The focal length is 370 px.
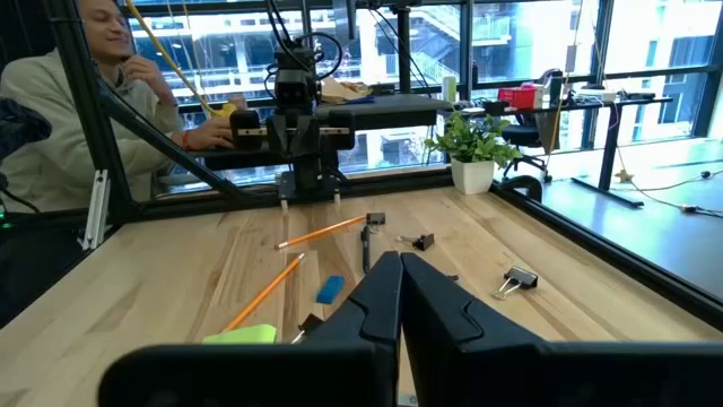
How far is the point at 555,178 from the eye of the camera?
3.691 meters

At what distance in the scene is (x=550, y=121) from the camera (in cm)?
303.4

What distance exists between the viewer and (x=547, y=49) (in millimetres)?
4082

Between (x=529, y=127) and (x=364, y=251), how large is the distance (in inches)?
134.21

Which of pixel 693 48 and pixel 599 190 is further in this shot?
pixel 693 48

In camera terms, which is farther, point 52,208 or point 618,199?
point 618,199

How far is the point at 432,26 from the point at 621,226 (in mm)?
2503

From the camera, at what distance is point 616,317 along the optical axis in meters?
0.376

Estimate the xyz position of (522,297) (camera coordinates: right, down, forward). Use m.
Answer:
(0.174, 0.106, 0.415)

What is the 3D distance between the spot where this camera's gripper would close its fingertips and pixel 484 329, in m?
0.048

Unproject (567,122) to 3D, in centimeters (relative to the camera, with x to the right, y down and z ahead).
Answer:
(206.0, -84.7, 378.6)

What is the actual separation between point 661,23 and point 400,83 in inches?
179.64

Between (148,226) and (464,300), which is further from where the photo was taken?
(148,226)

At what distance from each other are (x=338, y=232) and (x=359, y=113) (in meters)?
0.544

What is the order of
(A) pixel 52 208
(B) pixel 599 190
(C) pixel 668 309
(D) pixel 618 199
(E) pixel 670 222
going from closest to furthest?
(C) pixel 668 309, (A) pixel 52 208, (E) pixel 670 222, (D) pixel 618 199, (B) pixel 599 190

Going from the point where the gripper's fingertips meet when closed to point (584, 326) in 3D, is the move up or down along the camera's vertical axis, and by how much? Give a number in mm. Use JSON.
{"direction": "down", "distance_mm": 104}

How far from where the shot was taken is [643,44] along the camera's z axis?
4322 millimetres

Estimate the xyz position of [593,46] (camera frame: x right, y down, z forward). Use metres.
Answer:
(2.599, -1.821, 4.212)

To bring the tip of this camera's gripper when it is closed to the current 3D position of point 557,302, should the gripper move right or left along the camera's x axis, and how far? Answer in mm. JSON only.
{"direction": "right", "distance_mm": 198}

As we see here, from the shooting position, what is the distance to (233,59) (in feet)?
11.678

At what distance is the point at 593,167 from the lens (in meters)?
3.629

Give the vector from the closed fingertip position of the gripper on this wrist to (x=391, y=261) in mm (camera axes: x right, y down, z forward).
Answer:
(-4, -3, -11)

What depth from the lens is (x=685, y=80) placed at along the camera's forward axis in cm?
447.8

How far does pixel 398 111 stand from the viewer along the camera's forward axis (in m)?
1.076

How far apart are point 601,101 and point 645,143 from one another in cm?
229.3

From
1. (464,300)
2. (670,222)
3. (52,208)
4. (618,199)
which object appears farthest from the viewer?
(618,199)

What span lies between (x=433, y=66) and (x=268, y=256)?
3645 millimetres
